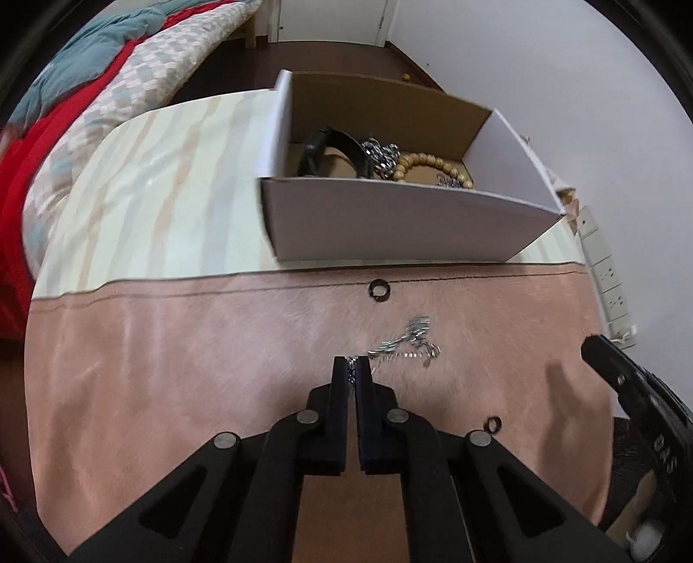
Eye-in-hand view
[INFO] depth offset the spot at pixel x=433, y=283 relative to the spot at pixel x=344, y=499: 56 millimetres
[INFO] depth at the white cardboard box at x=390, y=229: 131 millimetres
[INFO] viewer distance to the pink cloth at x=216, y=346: 131 millimetres
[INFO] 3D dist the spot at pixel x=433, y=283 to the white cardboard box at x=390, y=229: 56 millimetres
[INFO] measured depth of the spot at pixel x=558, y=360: 164 millimetres
